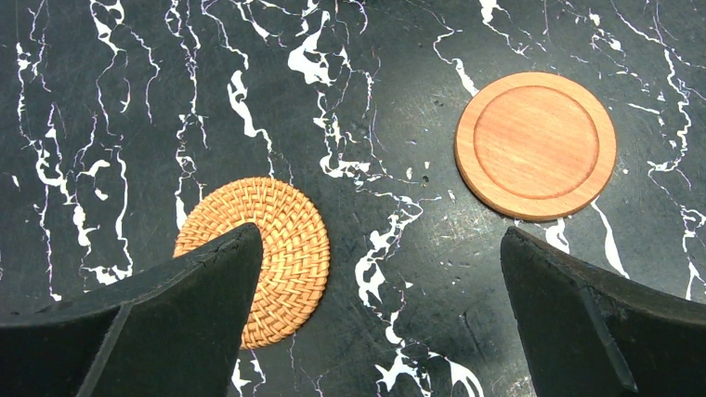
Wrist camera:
Pretend the robot grabs the wicker coaster @ (261,201) and brings it to the ringed coaster @ (534,140). Does the gripper carry it left or right in the frame?
a) right
b) left
Answer:
a) right
The wicker coaster @ (261,201) stays where it is. Does the ringed coaster @ (534,140) need to move up or down in the image to get there?
a) up
b) down
Answer:
b) down
